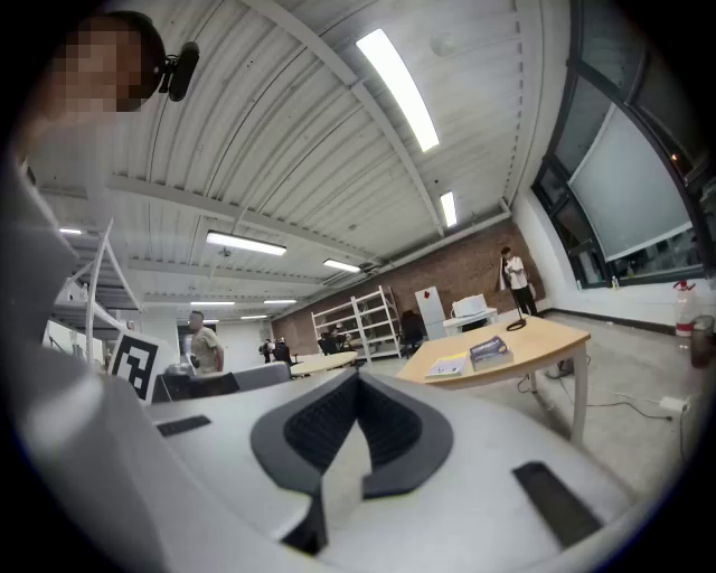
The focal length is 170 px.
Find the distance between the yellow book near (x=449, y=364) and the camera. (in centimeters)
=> 79.6 centimeters
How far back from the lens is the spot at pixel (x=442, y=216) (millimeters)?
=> 3414 millimeters
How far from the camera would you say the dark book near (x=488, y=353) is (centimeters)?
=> 64.4 centimeters
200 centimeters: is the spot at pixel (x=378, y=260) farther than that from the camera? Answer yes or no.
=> yes
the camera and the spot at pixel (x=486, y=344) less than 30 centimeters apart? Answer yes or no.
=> no
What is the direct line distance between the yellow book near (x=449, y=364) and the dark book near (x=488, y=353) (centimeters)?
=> 22.3 centimeters
